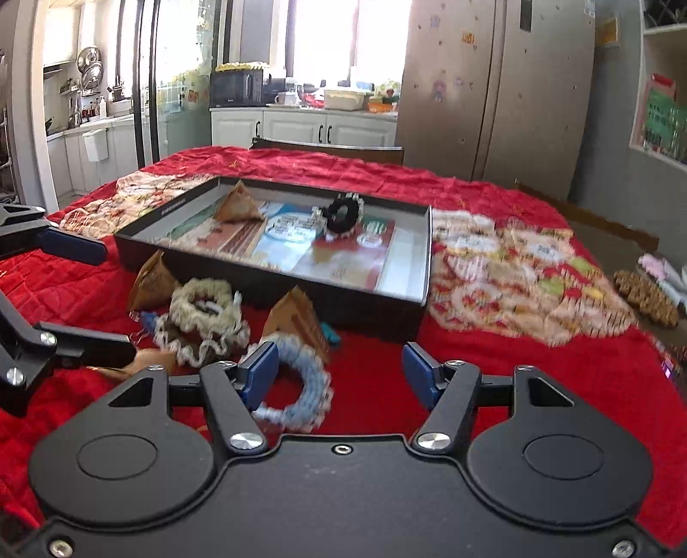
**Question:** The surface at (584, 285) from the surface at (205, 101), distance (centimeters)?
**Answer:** 254.4

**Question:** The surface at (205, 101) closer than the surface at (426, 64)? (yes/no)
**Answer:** no

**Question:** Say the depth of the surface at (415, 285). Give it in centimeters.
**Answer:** 30.0

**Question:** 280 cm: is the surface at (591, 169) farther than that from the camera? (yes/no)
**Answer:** no

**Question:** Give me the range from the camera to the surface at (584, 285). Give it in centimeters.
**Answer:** 32.8

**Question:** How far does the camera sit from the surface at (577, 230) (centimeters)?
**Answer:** 55.4

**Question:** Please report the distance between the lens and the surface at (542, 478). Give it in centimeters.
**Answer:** 3.7

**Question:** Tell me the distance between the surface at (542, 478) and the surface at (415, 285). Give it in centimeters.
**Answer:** 26.6

